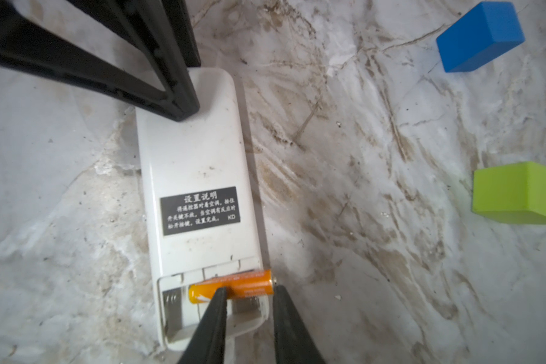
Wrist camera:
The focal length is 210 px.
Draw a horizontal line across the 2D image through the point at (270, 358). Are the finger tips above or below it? above
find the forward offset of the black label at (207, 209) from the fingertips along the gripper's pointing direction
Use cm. roughly 2.2 cm
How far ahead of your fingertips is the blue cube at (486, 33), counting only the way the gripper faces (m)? roughly 0.103 m
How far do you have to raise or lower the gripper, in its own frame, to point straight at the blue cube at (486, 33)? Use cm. 10.8 cm up
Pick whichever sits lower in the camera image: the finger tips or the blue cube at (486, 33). the finger tips
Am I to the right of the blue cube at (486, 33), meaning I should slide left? no
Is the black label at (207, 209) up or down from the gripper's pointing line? up
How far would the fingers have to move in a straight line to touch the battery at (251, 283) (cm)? roughly 0.7 cm
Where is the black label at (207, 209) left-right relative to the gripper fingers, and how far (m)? 0.020 m left
